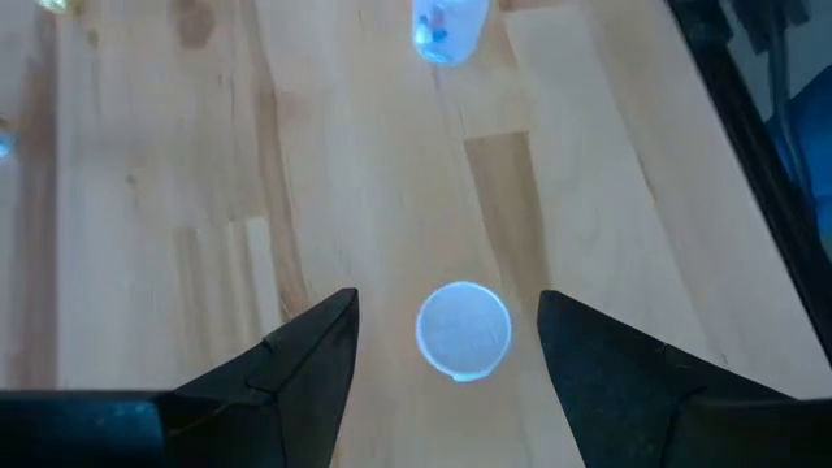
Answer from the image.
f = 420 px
Prompt: To get the white cap near [463, 323] onto the larger labelled bottle, is the required image direction down or up?
a. down
b. up
Response: b

Prompt: With respect to the camera, is the larger labelled bottle moved farther or closer when it's brought to the white cap near [463, 323]?
a. closer
b. farther
Response: a

